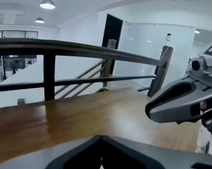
Prompt: How far is the railing at x=48, y=48 from me, looking through this camera?
1) 0.24 meters
2) 0.44 meters
Response: 2) 0.44 meters

Prompt: Find the depth of the spot at pixel x=105, y=13.
1) 2.20 meters
2) 6.22 meters
3) 4.40 meters
4) 3.11 meters
Response: 4) 3.11 meters

Prompt: From the camera, how far is the spot at pixel x=177, y=70?
1) 2.92 meters
2) 1.82 meters
3) 1.14 meters
4) 4.68 meters
Response: 1) 2.92 meters

Prompt: What's the depth of the spot at pixel x=42, y=102 in this frame?
1) 0.21 meters
2) 0.43 meters
Response: 2) 0.43 meters

Prompt: Hey, which is nearer the camera, the spot at pixel x=152, y=115 or the spot at pixel x=82, y=76?
1) the spot at pixel x=152, y=115
2) the spot at pixel x=82, y=76
Response: 1) the spot at pixel x=152, y=115

Prompt: Please report the distance between the lens and the spot at pixel x=48, y=27.
1) 2.71 meters
2) 5.17 meters
Response: 2) 5.17 meters

